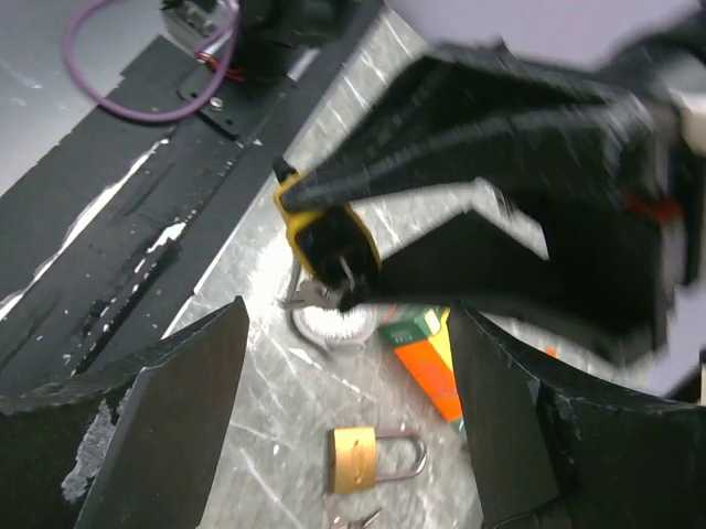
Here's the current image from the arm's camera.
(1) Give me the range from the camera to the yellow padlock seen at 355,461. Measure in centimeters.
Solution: 40.7 cm
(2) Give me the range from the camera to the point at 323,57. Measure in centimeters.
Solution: 53.8 cm
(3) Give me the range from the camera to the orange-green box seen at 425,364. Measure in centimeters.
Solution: 45.3 cm
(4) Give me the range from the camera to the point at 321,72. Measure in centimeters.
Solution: 52.9 cm
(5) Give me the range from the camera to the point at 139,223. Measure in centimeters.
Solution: 37.2 cm
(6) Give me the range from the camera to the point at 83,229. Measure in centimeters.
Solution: 34.6 cm
